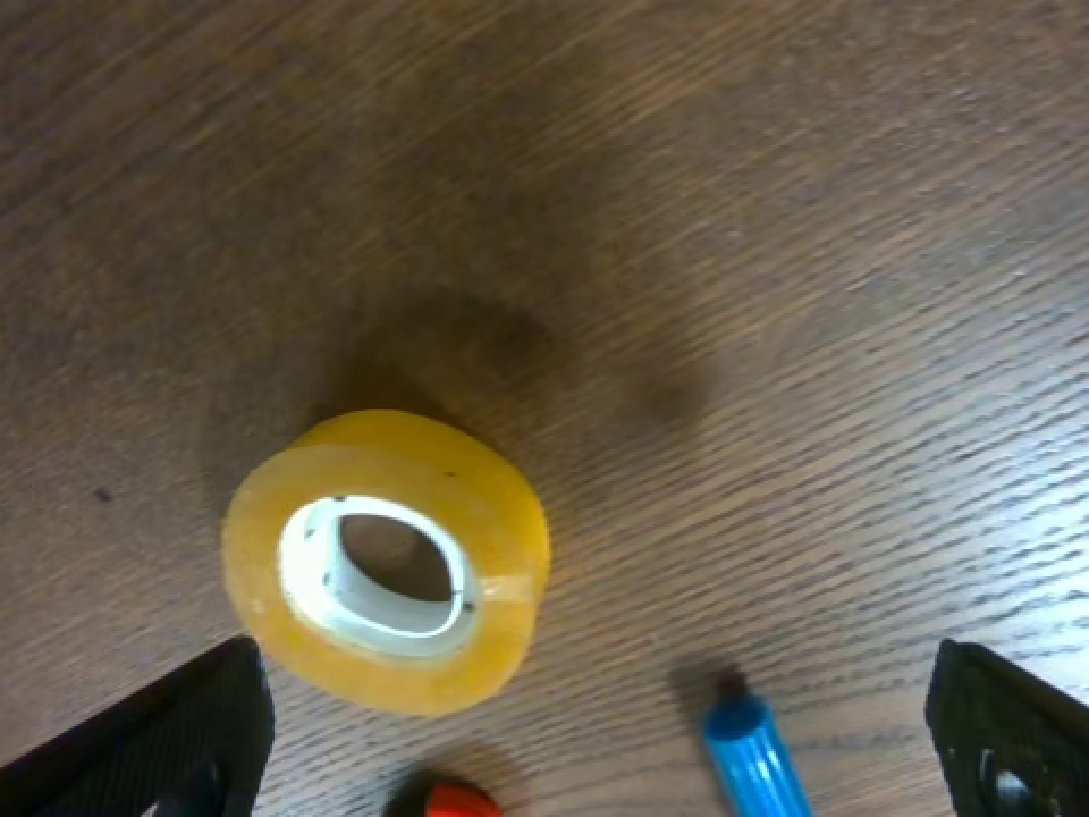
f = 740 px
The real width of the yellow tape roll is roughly 56 mm.
